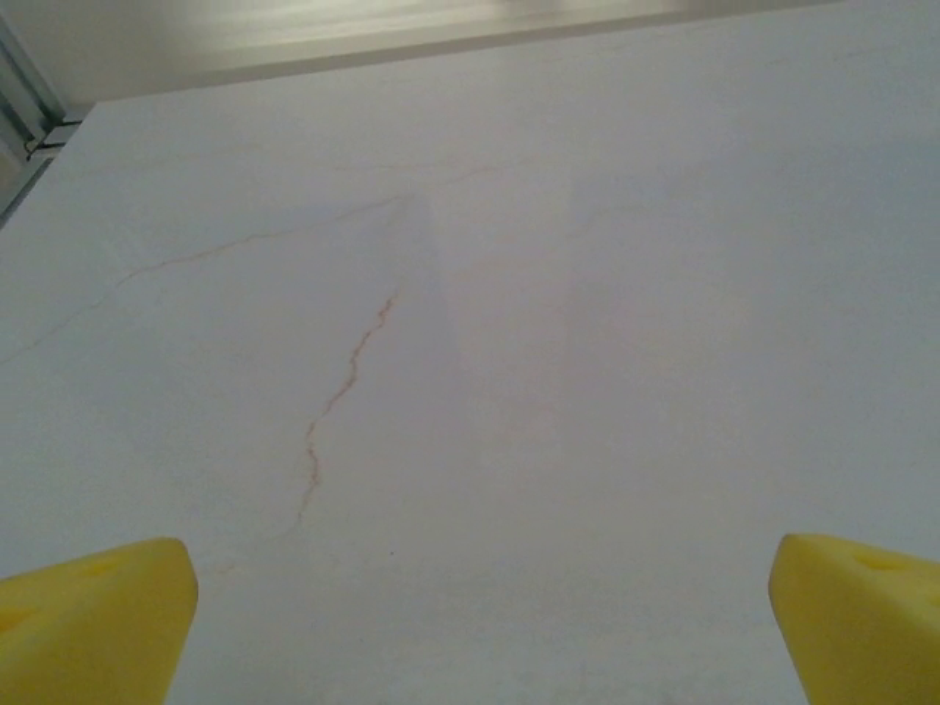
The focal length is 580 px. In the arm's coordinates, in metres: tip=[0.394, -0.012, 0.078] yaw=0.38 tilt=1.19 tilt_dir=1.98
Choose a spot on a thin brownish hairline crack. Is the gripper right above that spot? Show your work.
Thin brownish hairline crack: at (354, 364)
Where the gripper would land: (502, 672)
Gap right in the image ≈ -0.051 m
Gap up in the image ≈ 0.102 m
Image right, in the arm's axes = (cos(yaw), sin(yaw)) = (cos(0.38), sin(0.38)) = (0.929, 0.371)
Image up, in the arm's axes = (-sin(yaw), cos(yaw)) = (-0.371, 0.929)
Move = gap right × image right + gap up × image up = -0.051 × (0.929, 0.371) + 0.102 × (-0.371, 0.929) = (-0.085, 0.076) m
Goal = tip + move = (0.394, -0.012) + (-0.085, 0.076) = (0.309, 0.064) m
Distance to move = √((-0.085)² + 0.076²) = 0.114 m
Lined up (within 0.02 m)? 0.114 ≥ 0.02, so no
